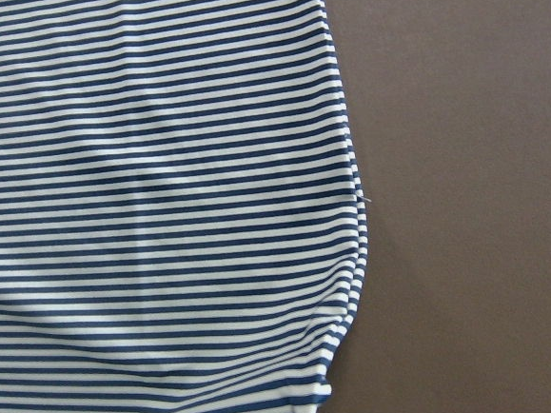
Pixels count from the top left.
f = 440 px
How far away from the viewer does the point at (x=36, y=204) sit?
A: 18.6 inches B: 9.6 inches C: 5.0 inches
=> B
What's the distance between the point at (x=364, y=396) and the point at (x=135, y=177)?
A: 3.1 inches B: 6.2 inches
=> B
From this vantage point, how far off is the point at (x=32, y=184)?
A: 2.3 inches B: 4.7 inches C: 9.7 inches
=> C
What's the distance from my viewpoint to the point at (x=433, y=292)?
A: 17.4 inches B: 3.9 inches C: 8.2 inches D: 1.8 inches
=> C
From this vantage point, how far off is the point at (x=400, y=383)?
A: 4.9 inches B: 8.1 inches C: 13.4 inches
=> B
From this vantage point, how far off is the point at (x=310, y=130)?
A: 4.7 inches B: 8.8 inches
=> B
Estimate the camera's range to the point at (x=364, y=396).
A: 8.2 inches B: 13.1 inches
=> A
